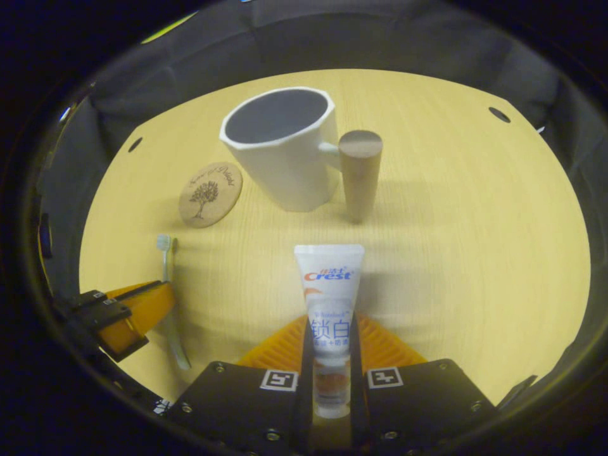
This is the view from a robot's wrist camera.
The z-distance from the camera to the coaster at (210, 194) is 22.3 centimetres.
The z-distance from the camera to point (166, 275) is 20.0 centimetres.
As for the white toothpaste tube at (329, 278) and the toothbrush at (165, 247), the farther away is the toothbrush.
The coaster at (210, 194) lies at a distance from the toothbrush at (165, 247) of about 9.1 centimetres.
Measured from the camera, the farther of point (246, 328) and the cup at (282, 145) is point (246, 328).
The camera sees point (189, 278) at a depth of 19.3 centimetres.
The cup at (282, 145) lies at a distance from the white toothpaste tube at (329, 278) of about 9.5 centimetres.
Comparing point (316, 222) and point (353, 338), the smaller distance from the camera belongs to point (353, 338).
